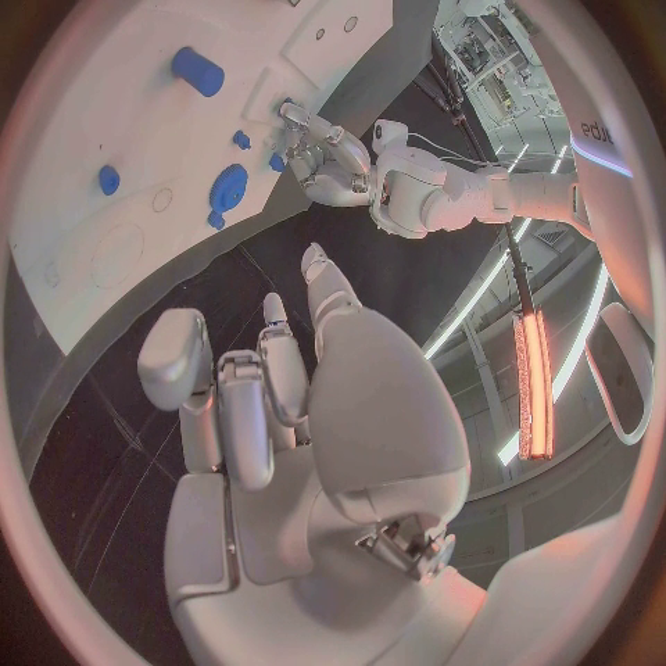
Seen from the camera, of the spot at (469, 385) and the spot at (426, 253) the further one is the spot at (469, 385).
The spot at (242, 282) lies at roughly 0.846 m from the camera.
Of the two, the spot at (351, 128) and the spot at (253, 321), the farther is the spot at (253, 321).
